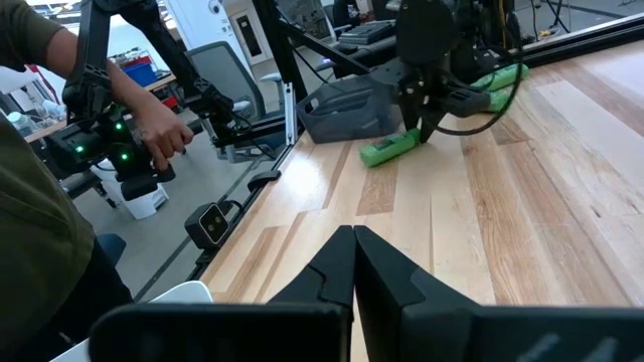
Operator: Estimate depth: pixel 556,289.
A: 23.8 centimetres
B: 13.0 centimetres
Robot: A
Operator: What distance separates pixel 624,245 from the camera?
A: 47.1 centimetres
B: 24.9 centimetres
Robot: B
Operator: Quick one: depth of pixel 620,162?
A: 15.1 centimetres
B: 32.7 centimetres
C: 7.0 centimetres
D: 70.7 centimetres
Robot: B
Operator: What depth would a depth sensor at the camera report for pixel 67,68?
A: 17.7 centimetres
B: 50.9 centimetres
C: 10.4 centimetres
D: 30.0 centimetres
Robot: B
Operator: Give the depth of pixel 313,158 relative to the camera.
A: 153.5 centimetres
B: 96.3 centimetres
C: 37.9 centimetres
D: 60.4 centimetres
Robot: D
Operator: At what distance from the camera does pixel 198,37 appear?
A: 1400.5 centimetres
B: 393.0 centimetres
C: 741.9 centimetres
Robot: B
